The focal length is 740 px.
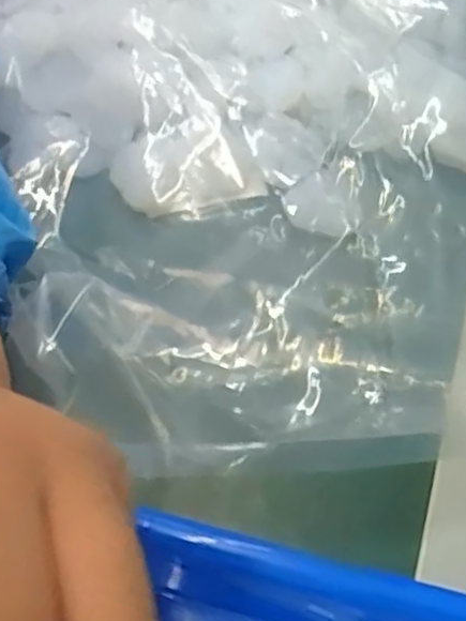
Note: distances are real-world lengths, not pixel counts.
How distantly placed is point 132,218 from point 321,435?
15.3 centimetres

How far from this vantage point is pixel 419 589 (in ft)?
0.806

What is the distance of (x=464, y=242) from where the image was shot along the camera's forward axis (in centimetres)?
35.7

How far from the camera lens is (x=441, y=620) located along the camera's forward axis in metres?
0.248

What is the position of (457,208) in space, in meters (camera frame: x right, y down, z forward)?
(0.113, -0.051, 0.361)

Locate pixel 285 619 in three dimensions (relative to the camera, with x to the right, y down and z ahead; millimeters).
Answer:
(18, 103, 265)

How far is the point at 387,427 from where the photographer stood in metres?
0.257

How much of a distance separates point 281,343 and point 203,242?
2.62 inches

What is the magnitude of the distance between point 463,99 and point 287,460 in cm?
20.8

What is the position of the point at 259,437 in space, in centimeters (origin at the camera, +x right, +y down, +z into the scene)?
(0.9, 4.2, 25.6)

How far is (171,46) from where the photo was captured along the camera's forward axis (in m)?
0.341

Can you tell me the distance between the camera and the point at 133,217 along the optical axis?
354 millimetres

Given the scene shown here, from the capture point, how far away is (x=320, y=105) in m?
0.367

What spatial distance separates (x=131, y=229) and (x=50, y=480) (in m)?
0.191

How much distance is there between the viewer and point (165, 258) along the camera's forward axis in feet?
1.130

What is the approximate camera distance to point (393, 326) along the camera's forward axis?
0.313 metres

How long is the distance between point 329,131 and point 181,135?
3.30 inches
